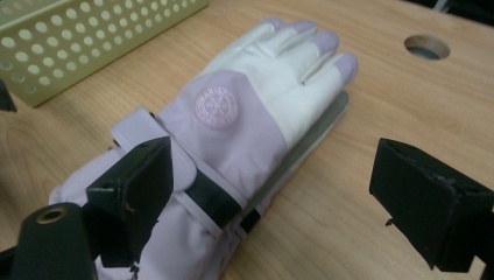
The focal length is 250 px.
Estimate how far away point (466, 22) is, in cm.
32.7
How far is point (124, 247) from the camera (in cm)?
6.6
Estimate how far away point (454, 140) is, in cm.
22.7
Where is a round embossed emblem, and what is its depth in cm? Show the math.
Pixel: (216, 106)
Opposite edges: (198, 98), (237, 117)
Apparent span = √((237 - 198)² + (117 - 98)²) = 43 px
Real span ≈ 2.8 cm
Depth = focal length × real span / apparent span = 250 × 2.8 / 43 = 16.3 cm
